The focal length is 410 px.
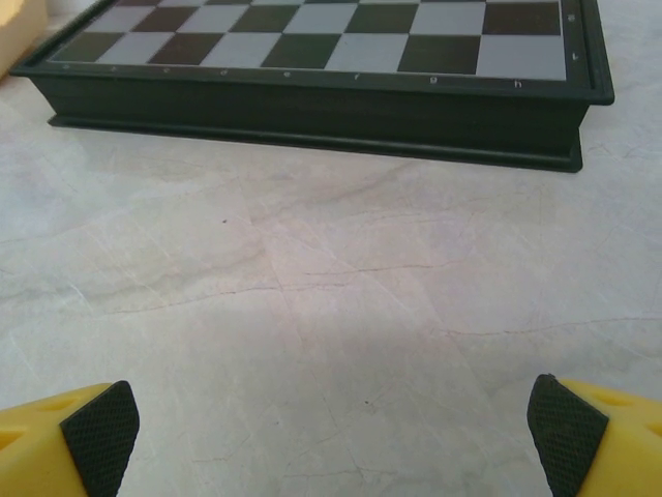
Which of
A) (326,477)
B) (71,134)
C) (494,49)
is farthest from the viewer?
(71,134)

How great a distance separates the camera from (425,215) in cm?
20.4

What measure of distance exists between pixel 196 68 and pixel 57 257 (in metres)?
0.13

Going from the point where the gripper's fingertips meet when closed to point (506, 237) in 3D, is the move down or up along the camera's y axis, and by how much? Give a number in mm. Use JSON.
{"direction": "up", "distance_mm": 41}

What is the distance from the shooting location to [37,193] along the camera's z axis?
0.26 m

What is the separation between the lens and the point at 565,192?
201mm

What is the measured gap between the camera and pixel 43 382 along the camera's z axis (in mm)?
176

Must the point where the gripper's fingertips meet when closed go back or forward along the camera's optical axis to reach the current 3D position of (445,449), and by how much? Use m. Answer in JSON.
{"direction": "forward", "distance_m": 0.048}

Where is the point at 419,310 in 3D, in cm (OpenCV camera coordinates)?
(4.0, 2.6, 17.4)

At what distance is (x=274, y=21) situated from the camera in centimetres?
26.6

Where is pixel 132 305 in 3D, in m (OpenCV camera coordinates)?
(-0.093, 0.027, 0.195)

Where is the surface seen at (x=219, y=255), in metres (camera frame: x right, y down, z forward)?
(-0.054, 0.003, 0.206)

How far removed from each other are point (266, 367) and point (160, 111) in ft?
0.61

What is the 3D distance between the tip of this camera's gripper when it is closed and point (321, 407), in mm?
67

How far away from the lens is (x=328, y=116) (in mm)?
228

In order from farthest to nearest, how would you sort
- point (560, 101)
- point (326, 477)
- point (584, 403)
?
point (560, 101) → point (326, 477) → point (584, 403)

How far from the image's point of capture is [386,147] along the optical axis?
0.23 m

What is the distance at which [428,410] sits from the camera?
0.15 meters

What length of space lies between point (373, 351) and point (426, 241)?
0.06 meters

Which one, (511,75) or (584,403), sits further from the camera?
(511,75)

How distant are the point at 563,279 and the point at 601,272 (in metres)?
0.02

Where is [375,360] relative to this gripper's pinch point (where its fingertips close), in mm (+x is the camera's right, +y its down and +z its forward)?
(19, 9, 70)

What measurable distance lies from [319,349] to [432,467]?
6.0cm

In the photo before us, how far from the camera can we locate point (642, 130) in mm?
219

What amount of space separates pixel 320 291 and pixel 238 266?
0.04 metres

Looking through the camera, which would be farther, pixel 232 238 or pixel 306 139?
pixel 306 139

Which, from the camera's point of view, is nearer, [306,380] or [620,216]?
[306,380]
